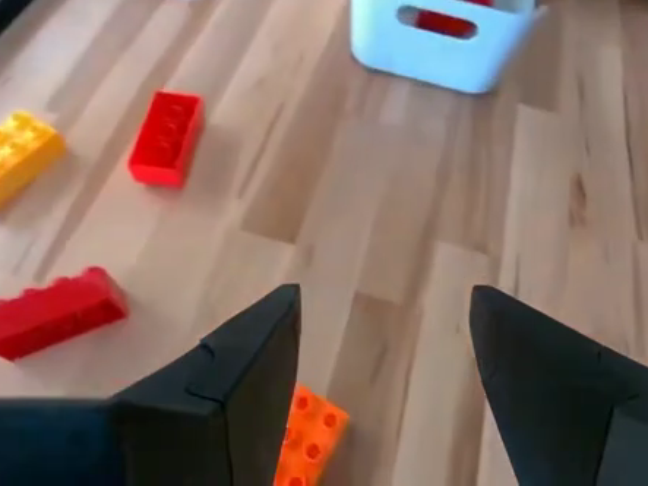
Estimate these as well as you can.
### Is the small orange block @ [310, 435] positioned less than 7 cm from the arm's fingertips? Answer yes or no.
no

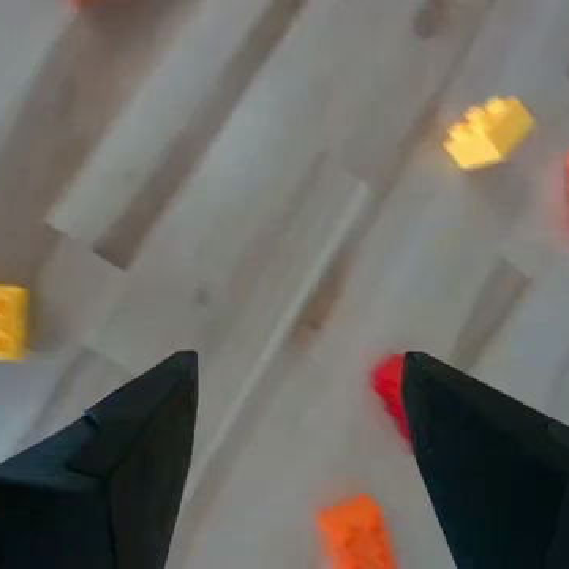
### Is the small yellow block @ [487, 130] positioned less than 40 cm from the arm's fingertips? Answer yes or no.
yes

